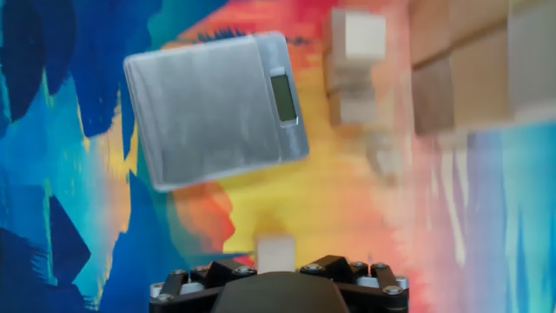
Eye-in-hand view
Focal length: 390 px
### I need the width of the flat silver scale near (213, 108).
About 126 mm across.

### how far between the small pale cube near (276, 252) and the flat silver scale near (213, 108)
Roughly 121 mm in a straight line.

